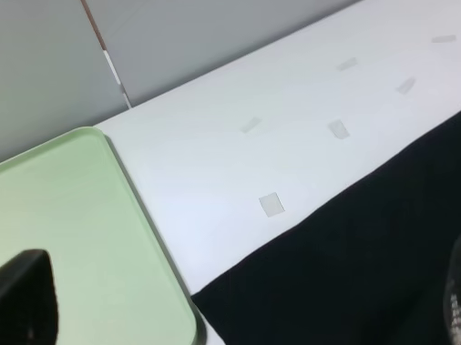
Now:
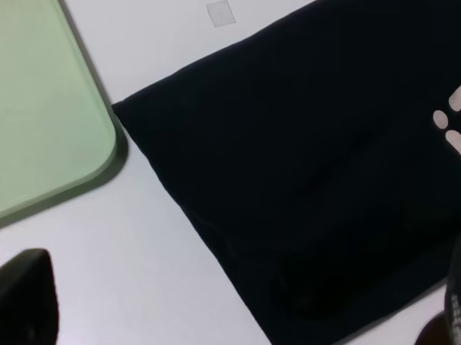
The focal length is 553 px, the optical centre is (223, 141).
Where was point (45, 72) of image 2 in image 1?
[134, 271]
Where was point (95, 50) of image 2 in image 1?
[172, 248]
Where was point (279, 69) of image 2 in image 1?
[326, 250]
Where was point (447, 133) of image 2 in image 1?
out of view
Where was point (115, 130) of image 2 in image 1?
[195, 318]
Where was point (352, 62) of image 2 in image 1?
[388, 238]
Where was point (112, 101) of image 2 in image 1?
[191, 292]
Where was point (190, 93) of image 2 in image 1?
[254, 278]
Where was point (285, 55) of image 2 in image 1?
[330, 237]
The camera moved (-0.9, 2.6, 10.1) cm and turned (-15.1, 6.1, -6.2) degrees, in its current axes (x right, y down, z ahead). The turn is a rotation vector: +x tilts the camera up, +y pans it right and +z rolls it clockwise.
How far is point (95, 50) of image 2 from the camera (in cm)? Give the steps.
Match in image 1: (172, 248)
Lens distortion: small
Without the rotation = (172, 248) rotated by (15.1, -6.1, 6.2) degrees = (109, 92)
Disparity in y = 92 − 50 = 42 px
Pixels from centre = 92 − 141 = -49 px
Depth = (focal length × move down − pixels from centre × move ahead) / disparity = (553 × 2.6 − (-49) × 10.1) / 42 = (1437.8 − (-494.9)) / 42 = 1932.7 / 42 = 46.0 cm
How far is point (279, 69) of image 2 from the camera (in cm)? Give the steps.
Match in image 1: (326, 250)
Lens distortion: small
Without the rotation = (326, 250) rotated by (15.1, -6.1, 6.2) degrees = (260, 109)
Disparity in y = 109 − 69 = 40 px
Pixels from centre = 109 − 141 = -32 px
Depth = (focal length × move down − pixels from centre × move ahead) / disparity = (553 × 2.6 − (-32) × 10.1) / 40 = (1437.8 − (-323.2)) / 40 = 1761 / 40 = 44.0 cm
